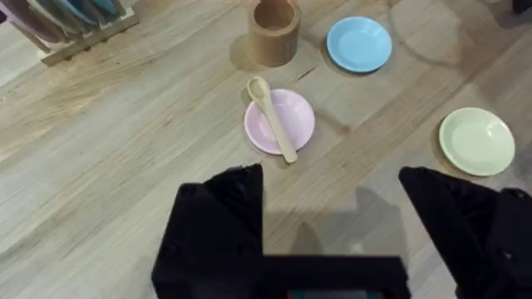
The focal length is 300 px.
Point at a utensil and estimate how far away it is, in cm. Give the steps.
Position in the image: (273, 118)
Opposite edges: (252, 77), (297, 159)
Size in pixels = sqrt((297 - 252)^2 + (159 - 77)^2) = 94 px
True size: about 10.9 cm
Depth = focal length * true size / size in pixels = 300 * 10.9 / 94 = 34.8 cm
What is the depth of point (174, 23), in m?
0.396
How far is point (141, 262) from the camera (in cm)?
30.8
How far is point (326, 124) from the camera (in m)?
0.350
